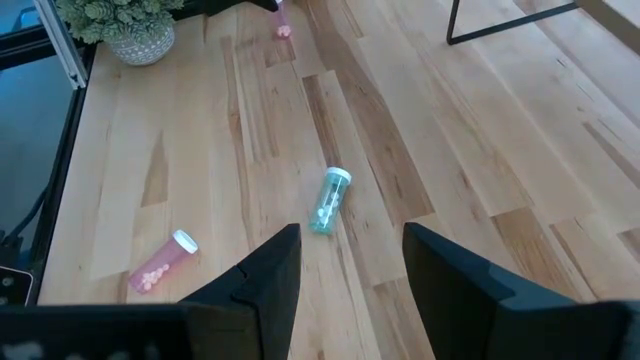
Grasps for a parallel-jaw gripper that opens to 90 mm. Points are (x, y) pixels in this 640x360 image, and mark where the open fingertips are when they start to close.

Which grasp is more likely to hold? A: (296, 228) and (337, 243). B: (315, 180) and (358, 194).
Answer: B

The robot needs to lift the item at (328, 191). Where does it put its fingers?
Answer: [[317, 182], [356, 194]]

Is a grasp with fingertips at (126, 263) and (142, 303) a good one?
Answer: No

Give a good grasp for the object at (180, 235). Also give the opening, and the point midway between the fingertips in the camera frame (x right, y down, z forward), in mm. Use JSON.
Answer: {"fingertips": [[167, 229], [202, 263]], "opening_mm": 59, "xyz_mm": [-141, 65, 321]}

